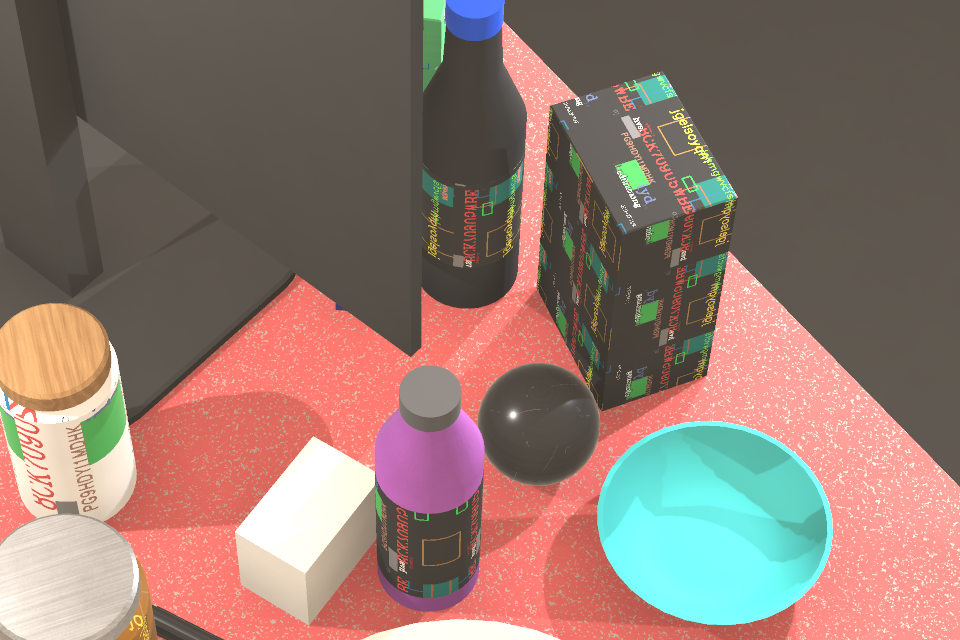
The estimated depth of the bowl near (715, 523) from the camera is 1.33 metres.
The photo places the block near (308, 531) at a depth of 1.27 metres.
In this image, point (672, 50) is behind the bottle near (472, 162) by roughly 1.43 metres.
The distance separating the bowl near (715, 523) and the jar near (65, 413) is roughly 0.36 metres.
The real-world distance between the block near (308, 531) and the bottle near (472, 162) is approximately 0.21 metres.
